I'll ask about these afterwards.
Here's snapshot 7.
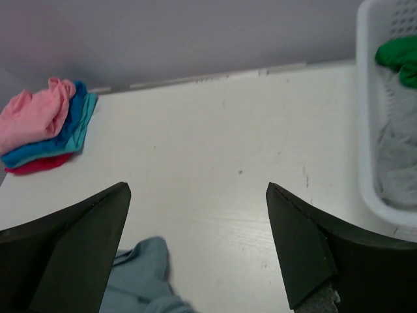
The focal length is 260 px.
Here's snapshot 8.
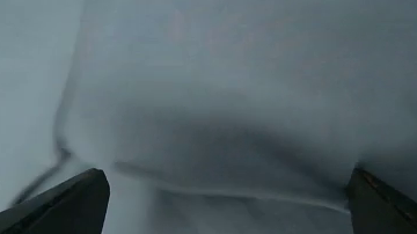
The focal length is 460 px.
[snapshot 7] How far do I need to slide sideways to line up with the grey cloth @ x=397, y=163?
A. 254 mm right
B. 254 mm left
A
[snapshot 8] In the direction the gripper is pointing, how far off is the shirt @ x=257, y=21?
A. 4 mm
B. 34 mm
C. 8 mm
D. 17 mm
B
